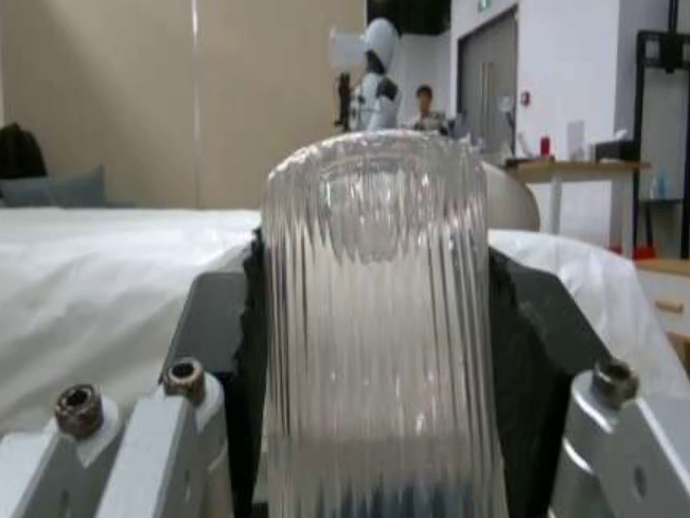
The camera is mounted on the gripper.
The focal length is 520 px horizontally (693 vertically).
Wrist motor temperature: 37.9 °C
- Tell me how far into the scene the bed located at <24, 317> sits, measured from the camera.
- 0.51 m.
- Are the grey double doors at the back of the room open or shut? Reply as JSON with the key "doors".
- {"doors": "shut"}
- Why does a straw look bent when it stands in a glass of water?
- Light changes direction as it passes between water and air, which is called refraction.
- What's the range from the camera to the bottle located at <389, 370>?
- 0.11 m.
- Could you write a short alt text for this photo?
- A gripper holds a clear ribbed plastic or glass object in front of a white-covered surface, with a white robot and a person in the background.
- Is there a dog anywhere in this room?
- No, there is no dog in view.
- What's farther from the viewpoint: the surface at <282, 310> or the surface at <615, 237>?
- The surface at <615, 237>.
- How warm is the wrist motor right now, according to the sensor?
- 37.9 °C
